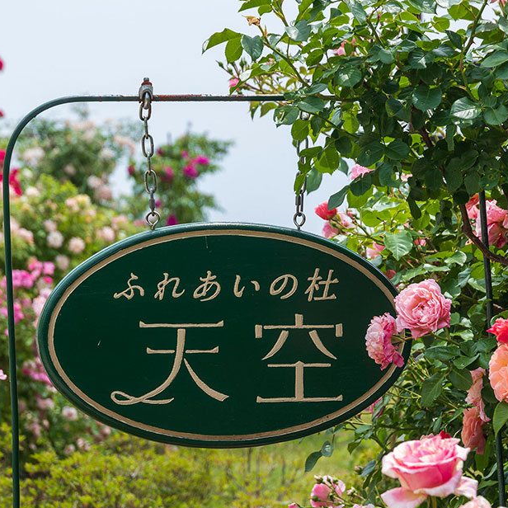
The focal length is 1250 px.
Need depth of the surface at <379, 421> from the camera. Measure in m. 2.3 meters
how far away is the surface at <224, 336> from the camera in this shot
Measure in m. 2.1 meters
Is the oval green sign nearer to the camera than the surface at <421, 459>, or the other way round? the surface at <421, 459>
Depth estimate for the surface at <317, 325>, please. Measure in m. 2.1 meters
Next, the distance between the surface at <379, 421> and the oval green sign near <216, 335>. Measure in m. 0.4 meters
